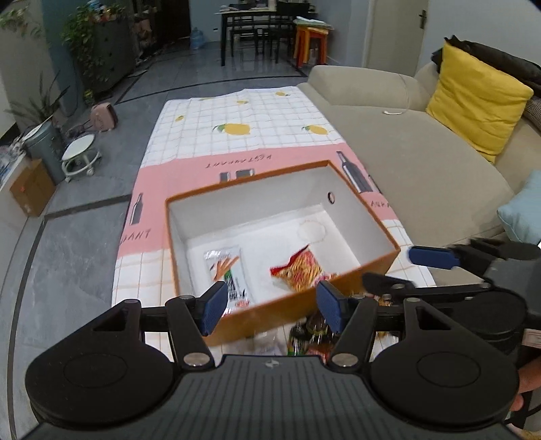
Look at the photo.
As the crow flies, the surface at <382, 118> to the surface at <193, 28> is 4.6 m.
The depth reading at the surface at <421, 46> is 1.8 m.
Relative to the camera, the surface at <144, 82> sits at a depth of 2.5 m.
